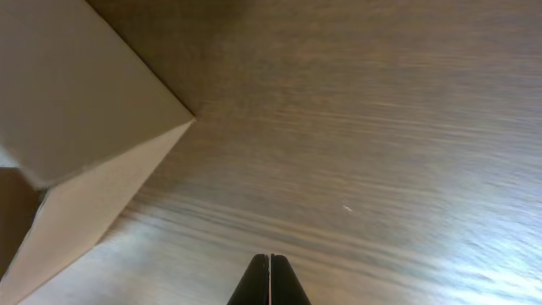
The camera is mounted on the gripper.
(1) Looking at this photo, what's the depth of pixel <128, 20>, in m? Tell me briefly.
Solution: Pixel <128, 20> appears at a camera distance of 0.190 metres.
(2) How far off is pixel <189, 180> from pixel <306, 225>, in m? Tell me briefly.
Solution: Straight-line distance, pixel <306, 225> to pixel <189, 180>: 0.088 metres.
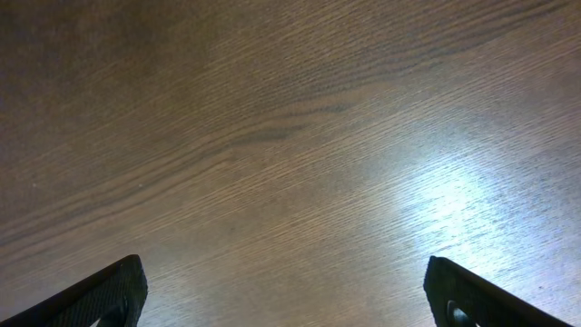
(3) Looking at this photo, what's the depth of pixel <438, 15>, in m? Tell me briefly.
Solution: Pixel <438, 15> appears at a camera distance of 0.210 metres.
(4) How far off is pixel <167, 110> from pixel <71, 312>, in m? Tell me briefly.
Solution: Straight-line distance, pixel <71, 312> to pixel <167, 110>: 0.187 metres.
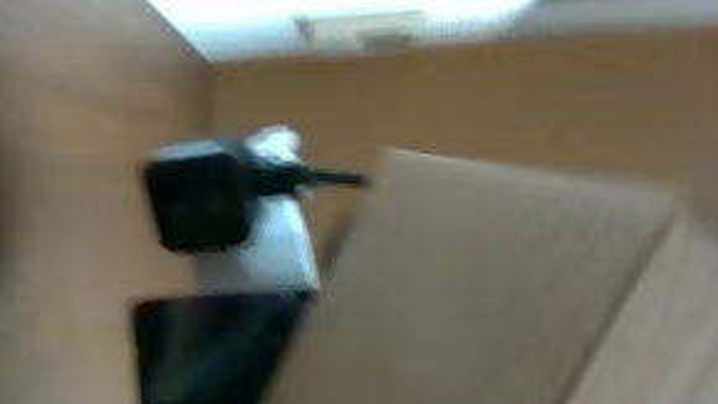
(5) Looking at this photo, what's the depth of pixel <689, 132>, in m? Tell me briefly.
Solution: Pixel <689, 132> appears at a camera distance of 1.074 metres.
(6) How far off is pixel <122, 311> from pixel <231, 48>, in m? Tell me briefly.
Solution: Straight-line distance, pixel <231, 48> to pixel <122, 311>: 0.495 metres.
